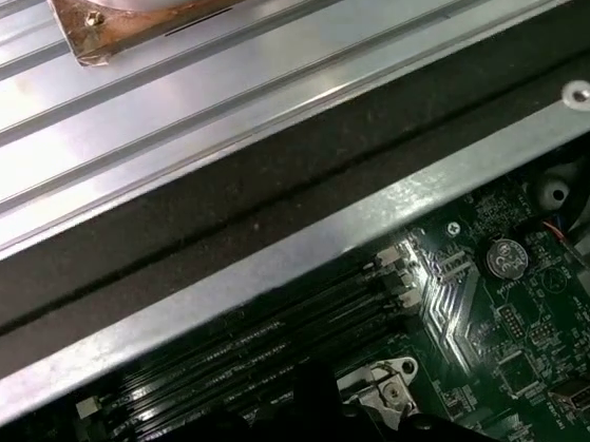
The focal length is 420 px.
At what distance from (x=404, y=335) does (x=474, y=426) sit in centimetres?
5.0

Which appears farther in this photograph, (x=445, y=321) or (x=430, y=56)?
(x=430, y=56)

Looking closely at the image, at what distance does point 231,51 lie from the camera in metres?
0.25

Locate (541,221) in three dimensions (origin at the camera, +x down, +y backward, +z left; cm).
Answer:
(0.0, -19.6, -11.5)

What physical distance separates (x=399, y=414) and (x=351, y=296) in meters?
0.05

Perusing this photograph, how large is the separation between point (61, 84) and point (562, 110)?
26.0 centimetres

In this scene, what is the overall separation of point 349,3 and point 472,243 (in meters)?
0.16

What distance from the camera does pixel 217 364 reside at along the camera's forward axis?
0.626 feet

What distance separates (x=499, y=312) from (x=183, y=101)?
0.20 metres

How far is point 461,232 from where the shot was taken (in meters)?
0.21

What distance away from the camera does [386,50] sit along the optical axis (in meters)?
0.25

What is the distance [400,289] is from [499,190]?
0.248 ft

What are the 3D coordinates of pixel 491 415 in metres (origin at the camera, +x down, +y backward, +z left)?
(0.089, -0.193, -0.090)

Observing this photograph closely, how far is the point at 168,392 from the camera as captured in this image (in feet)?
0.61

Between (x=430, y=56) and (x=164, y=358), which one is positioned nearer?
(x=164, y=358)

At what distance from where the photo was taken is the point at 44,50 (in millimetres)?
245

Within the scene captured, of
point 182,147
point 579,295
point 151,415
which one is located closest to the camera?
point 151,415

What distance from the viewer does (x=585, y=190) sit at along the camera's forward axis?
22.9 cm

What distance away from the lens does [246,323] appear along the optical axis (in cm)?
19.5

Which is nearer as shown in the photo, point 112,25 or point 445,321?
point 445,321

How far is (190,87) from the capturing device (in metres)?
0.24

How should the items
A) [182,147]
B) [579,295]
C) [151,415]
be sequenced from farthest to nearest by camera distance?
[182,147] → [579,295] → [151,415]

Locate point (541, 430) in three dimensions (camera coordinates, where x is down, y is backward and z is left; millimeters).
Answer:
(96, -192, -112)
